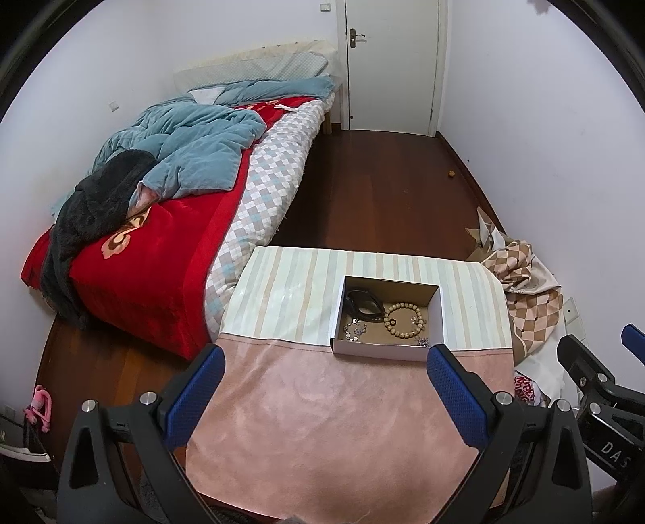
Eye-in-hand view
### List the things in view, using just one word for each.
Bed, blanket, pillow, door, floor, wall, box, bracelets, cloth, gripper

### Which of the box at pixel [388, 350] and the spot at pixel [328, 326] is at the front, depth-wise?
The box at pixel [388, 350].

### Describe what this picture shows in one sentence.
A small white-walled bedroom has an unmade bed with red and blue bedding, and in front of it a covered surface holds an open box of bracelets between dark gripper arms with blue pads.

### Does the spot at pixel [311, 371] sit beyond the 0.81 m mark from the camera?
Nope.

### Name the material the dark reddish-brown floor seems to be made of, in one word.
Wood

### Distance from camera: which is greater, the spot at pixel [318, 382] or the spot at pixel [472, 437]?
The spot at pixel [318, 382].

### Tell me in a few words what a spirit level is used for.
Checking whether a surface is level

